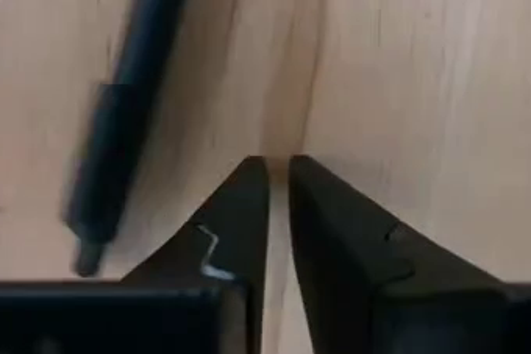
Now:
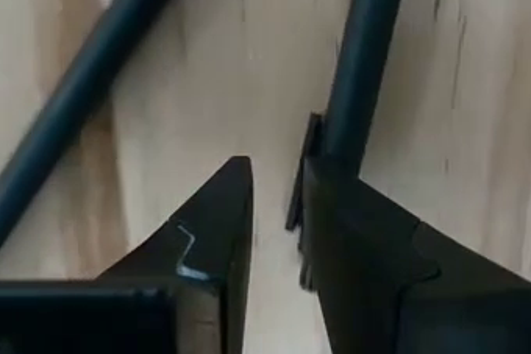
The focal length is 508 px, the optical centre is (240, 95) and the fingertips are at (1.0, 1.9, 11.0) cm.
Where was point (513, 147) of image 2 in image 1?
[285, 121]
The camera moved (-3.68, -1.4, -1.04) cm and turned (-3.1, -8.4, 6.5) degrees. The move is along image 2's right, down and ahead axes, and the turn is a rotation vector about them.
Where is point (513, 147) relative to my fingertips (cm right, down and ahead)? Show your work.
Match in image 1: (285, 121)
Lens distortion: small
Corrected for the turn = (285, 121) rotated by (3.1, 8.4, -6.5) degrees = (363, 84)
Shift in x = 363 - 513 = -150 px
Pixels from centre = 363 - 240 = 123 px
Depth = (focal length * move right - pixels from centre * move ahead) / shift = (508 * (-3.68) - 123 * (-1.04)) / (-150) = (-1869.44 - (-127.92)) / (-150) = -1741.52 / (-150) = 11.6 cm
Right of the camera = (x - centre x) * depth / focal length = (513 - 240) * 11.6 / 508 = 6.2 cm
Down from the camera = (y - centre y) * depth / focal length = (147 - 95) * 11.6 / 508 = 1.2 cm
From the fingertips = (right, down, depth) - fingertips = (6.2, 1.2, 11.6) - (1.0, 1.9, 11.0) = (5.2, -0.7, 0.6) cm
Between the fingers? no
